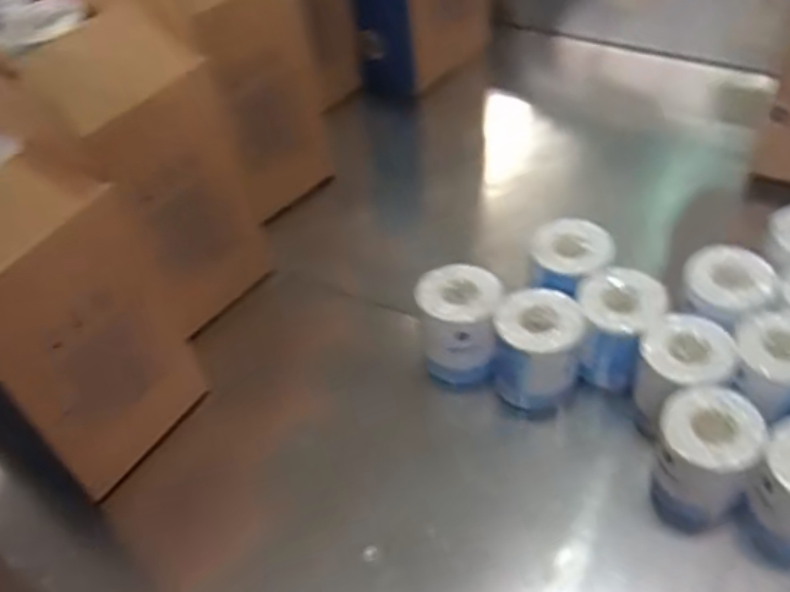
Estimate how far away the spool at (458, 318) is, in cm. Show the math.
Edge pixels: (458, 263), (458, 388)
Physical size ~ 15.8 cm
Size in pixels = 388 - 263 = 125 px
Focal length ~ 800 px
Distance from the camera = focal length * physical size / size in pixels = 800 * 15.8 / 125 = 101.1 cm
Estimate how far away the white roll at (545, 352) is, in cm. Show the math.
Edge pixels: (538, 288), (538, 416)
Physical size ~ 15.8 cm
Size in pixels = 416 - 288 = 128 px
Distance from the camera = focal length * physical size / size in pixels = 800 * 15.8 / 128 = 98.8 cm
